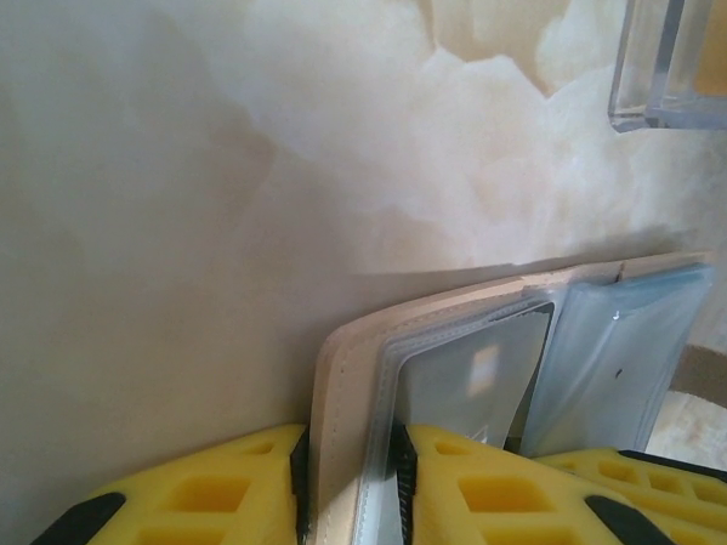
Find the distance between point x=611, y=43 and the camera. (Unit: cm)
10.8 centimeters.
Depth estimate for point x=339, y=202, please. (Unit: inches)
3.1 inches.
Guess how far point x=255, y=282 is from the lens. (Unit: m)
0.074 meters.
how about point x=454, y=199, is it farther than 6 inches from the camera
Nope.
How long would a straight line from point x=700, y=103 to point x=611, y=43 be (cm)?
3.4 centimeters.
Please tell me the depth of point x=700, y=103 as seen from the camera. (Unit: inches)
4.8 inches.
